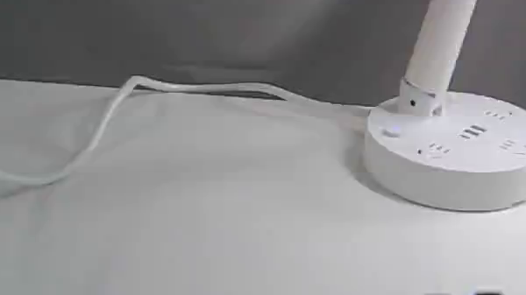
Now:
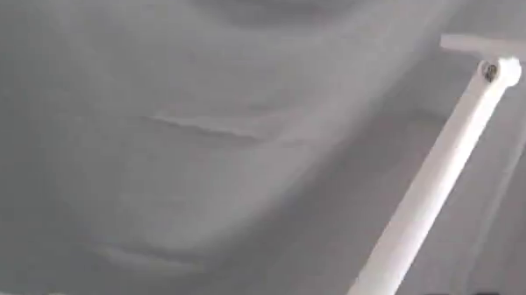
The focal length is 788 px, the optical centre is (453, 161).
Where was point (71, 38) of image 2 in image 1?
out of view
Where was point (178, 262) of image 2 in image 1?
[257, 66]
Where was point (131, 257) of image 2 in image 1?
[212, 68]
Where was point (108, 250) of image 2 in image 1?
[188, 64]
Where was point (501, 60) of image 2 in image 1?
out of view
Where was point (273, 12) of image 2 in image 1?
out of view
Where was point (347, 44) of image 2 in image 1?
out of view
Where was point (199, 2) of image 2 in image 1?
out of view
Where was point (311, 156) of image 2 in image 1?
out of view
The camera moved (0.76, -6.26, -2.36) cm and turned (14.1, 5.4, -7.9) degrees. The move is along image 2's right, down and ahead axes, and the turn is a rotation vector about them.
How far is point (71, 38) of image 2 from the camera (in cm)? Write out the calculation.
In image 1: out of view, so can't triangulate
Depth by eye ≈ 136.8 cm
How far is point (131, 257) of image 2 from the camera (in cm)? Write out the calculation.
In image 1: (212, 68)
Lens distortion: small
With the camera's turn undone = (212, 68) rotated by (-14.1, -5.4, 7.9) degrees = (131, 224)
Shift in y = 224 − 257 = -33 px
Pixels from centre = 224 − 161 = 63 px
Depth = (focal length × move down − pixels from centre × move ahead) / shift = (788 × (-6.26) − 63 × (-2.36)) / (-33) = (-4932.88 − (-148.68)) / (-33) = -4784.2 / (-33) = 145.0 cm
